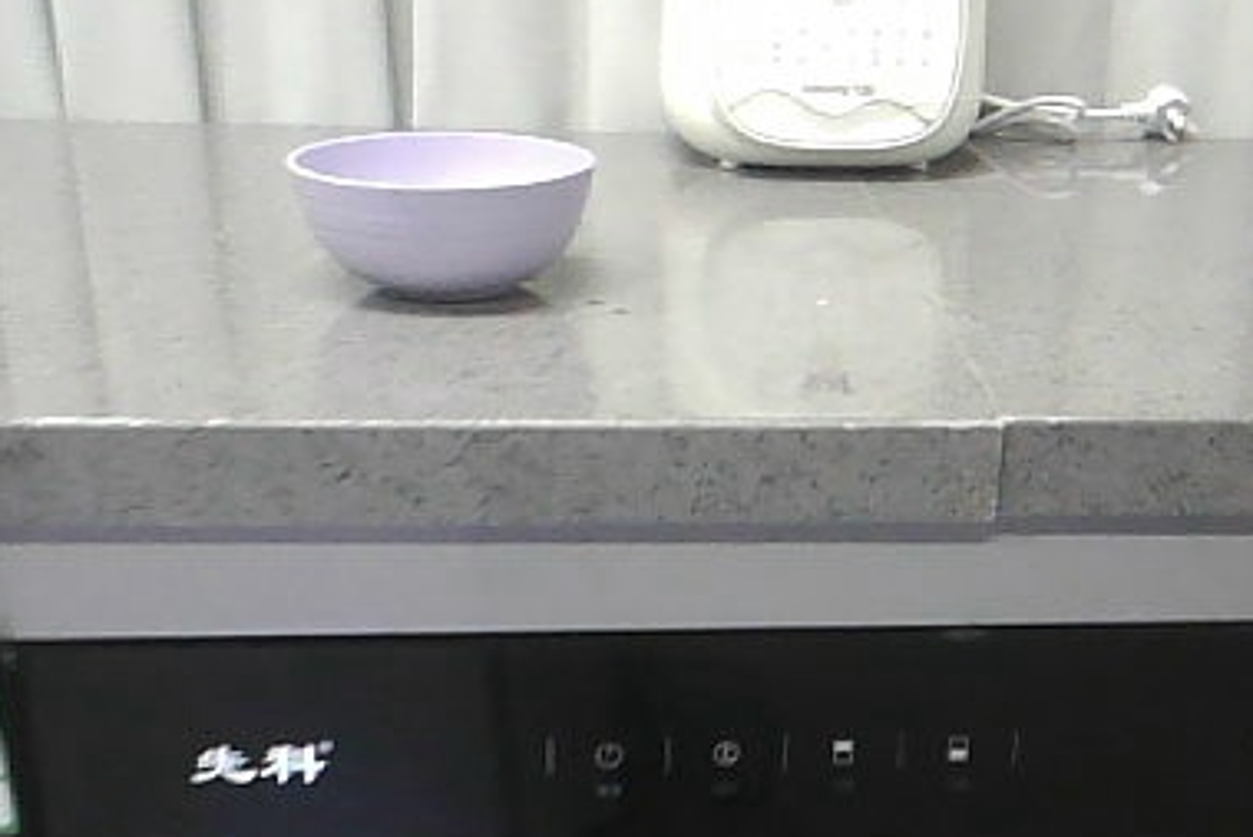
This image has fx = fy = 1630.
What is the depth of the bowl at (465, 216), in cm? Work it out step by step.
Actual size ≈ 11.6 cm
Opposite edges: (309, 216), (580, 216)
Size in the image = 580 - 309 = 271 px
Distance = focal length × actual size / size in the image = 1630 × 11.6 / 271 = 69.8 cm
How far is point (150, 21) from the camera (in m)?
1.135
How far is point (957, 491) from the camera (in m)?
0.611
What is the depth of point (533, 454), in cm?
59.4
